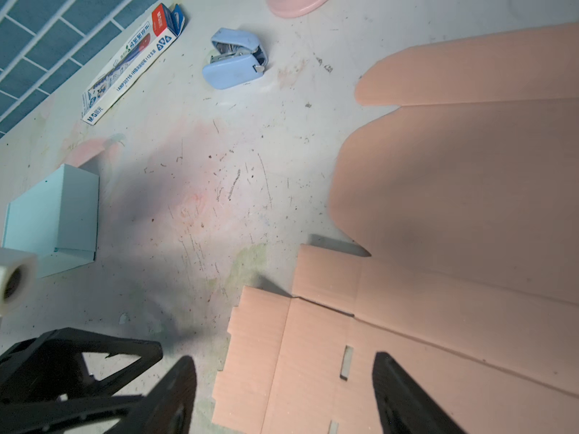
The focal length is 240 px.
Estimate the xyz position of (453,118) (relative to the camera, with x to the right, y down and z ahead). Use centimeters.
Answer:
(10.5, -5.9, 16.5)

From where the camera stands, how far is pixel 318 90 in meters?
0.211

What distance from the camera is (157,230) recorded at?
26.1 cm

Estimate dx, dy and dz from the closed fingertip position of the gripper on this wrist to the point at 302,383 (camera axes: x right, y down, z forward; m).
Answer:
(0.013, 0.056, 0.077)

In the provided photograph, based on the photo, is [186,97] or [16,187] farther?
[16,187]

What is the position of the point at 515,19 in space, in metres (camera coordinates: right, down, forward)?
(0.140, -0.115, 0.163)

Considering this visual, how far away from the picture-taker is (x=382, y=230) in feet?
0.551

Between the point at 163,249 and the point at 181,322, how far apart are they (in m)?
0.073

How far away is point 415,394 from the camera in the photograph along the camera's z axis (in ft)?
0.236

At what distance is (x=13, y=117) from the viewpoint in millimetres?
550

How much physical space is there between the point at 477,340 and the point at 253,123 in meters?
0.223

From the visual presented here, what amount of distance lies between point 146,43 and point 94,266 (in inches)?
10.76

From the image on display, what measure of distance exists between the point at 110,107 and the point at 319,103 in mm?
329

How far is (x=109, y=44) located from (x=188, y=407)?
20.20 inches

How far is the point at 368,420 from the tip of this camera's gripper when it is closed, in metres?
0.100

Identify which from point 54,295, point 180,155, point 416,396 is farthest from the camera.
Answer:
point 54,295

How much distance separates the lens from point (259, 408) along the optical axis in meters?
0.178

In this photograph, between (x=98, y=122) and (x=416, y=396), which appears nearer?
(x=416, y=396)

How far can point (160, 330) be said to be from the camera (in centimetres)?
23.3

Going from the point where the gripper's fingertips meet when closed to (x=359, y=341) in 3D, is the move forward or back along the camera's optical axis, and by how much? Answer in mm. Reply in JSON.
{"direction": "forward", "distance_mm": 68}

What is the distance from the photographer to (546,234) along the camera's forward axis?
135mm

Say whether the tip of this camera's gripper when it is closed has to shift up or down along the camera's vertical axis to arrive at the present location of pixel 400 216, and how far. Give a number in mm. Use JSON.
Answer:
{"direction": "up", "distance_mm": 54}

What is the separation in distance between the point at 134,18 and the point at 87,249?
0.360 m

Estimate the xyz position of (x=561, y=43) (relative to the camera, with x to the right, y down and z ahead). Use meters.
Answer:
(0.154, -0.093, 0.150)

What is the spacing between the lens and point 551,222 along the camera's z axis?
13.5 cm

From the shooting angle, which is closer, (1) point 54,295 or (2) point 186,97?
(2) point 186,97

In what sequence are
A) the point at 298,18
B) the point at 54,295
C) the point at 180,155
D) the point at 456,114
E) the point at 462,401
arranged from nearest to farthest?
1. the point at 462,401
2. the point at 456,114
3. the point at 298,18
4. the point at 180,155
5. the point at 54,295
